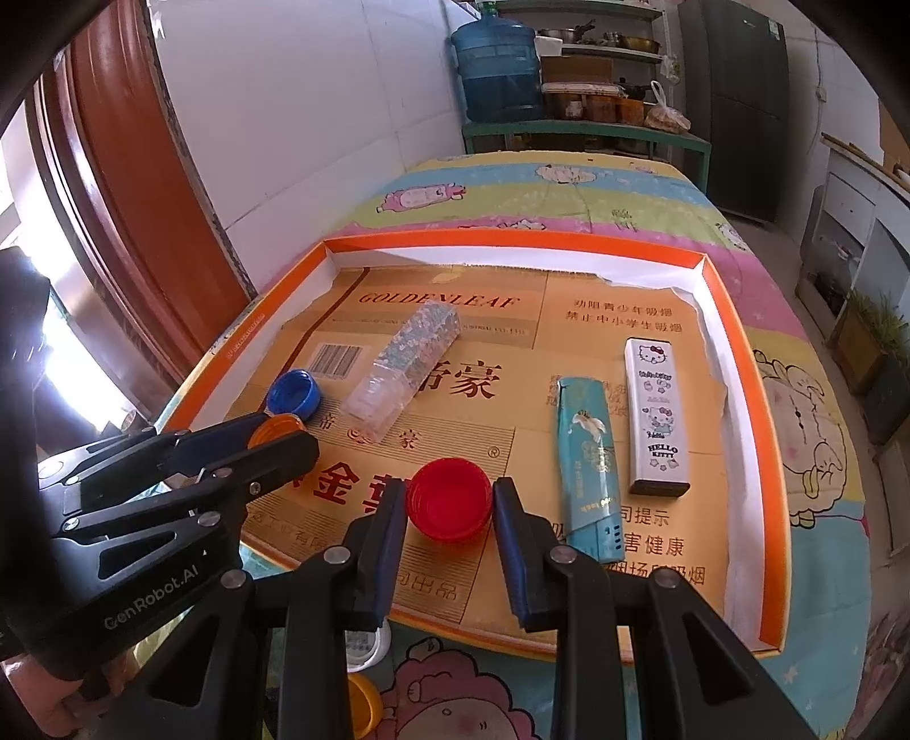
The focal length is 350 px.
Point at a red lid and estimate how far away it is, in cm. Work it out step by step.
Pixel: (450, 494)
Edge pixels: (449, 458), (449, 542)
Span in the image = 542 − 458 = 84 px
True span ≈ 3.0 cm
Distance = focal length × true span / span in the image = 350 × 3.0 / 84 = 12.5 cm
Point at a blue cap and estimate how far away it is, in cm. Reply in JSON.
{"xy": [295, 394], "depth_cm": 18.4}
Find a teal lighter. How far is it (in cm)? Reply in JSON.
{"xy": [592, 512], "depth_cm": 11.3}
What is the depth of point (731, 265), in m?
0.22
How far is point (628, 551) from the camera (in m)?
0.11
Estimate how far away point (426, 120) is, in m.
0.63
